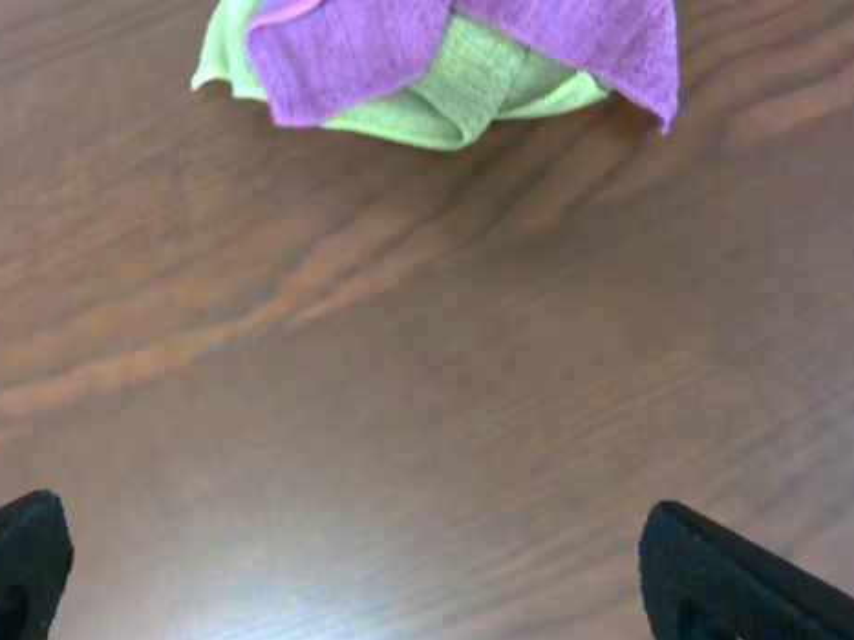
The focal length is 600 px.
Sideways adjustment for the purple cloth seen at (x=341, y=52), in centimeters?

Left 0.6 cm.

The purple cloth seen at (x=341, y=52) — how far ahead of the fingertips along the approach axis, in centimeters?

About 24.6 cm.

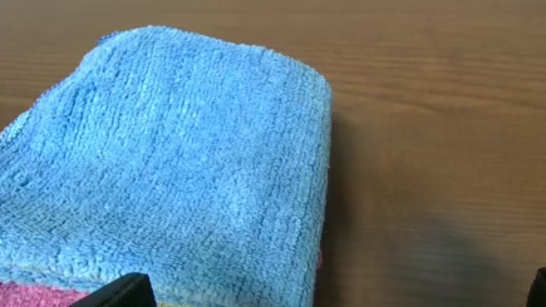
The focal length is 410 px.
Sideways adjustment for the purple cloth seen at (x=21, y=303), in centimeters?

Left 12.6 cm.

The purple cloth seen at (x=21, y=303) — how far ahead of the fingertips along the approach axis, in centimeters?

About 4.8 cm.

